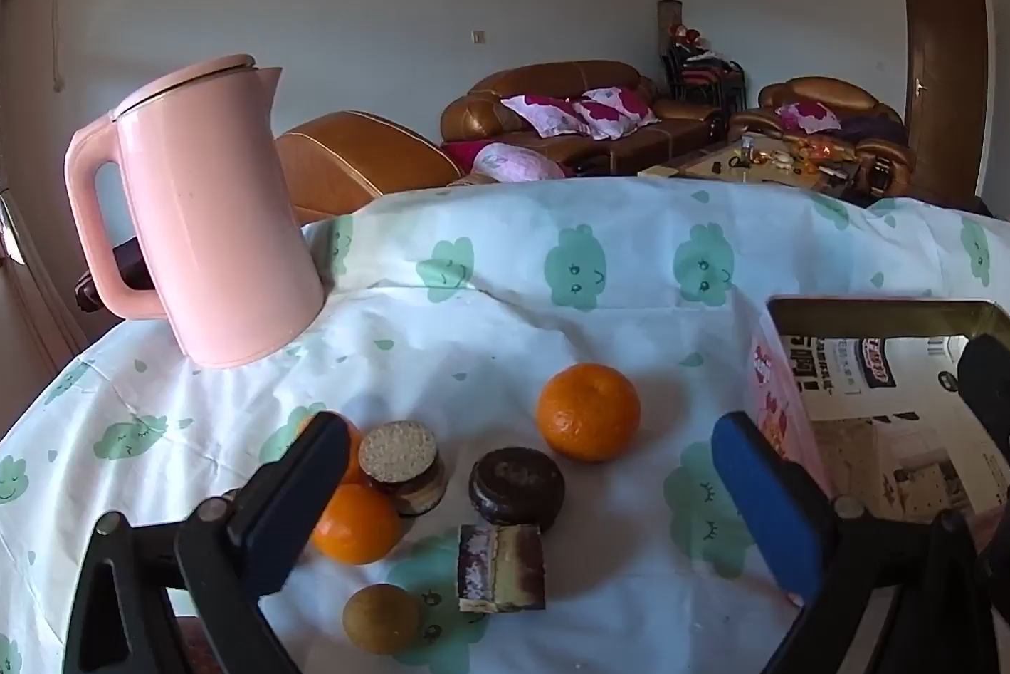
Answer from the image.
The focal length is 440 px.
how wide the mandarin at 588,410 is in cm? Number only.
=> 4.6
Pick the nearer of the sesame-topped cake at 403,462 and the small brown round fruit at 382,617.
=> small brown round fruit
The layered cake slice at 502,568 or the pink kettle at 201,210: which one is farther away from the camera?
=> pink kettle
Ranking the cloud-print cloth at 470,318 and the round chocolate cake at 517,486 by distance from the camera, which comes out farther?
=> cloud-print cloth
